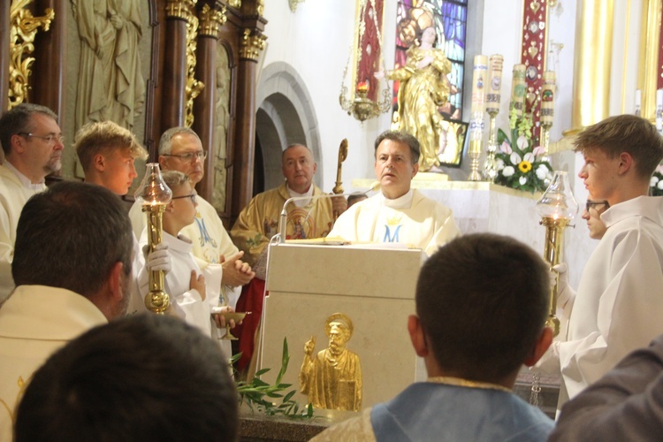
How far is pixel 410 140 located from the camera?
519cm

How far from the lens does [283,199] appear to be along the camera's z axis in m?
6.75

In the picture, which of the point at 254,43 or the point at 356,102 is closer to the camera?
the point at 254,43

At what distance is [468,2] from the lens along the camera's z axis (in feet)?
48.2

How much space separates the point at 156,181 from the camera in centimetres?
324

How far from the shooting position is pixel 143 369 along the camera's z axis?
2.87ft

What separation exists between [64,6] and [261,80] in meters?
4.01

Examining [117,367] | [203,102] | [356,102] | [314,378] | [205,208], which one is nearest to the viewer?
[117,367]

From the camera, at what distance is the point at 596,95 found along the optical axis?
12.9 metres

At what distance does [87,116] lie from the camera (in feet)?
19.1

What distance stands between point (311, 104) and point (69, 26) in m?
5.11

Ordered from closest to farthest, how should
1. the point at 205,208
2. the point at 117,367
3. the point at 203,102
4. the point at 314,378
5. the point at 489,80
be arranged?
the point at 117,367
the point at 314,378
the point at 205,208
the point at 203,102
the point at 489,80

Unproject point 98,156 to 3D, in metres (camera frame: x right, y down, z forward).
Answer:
(-1.05, -0.29, 4.20)

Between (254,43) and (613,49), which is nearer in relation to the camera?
(254,43)

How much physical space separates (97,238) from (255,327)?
3808 millimetres

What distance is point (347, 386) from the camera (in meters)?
3.20

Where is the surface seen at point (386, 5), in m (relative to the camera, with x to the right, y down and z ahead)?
(0.74, -2.89, 12.52)

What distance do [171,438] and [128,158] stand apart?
3.48m

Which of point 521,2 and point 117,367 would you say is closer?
point 117,367

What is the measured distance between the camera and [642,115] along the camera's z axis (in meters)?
12.6

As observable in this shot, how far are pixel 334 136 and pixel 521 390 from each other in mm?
6559

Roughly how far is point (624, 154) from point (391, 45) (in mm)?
9862

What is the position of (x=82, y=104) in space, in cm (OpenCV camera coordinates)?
(-155, -72, 580)
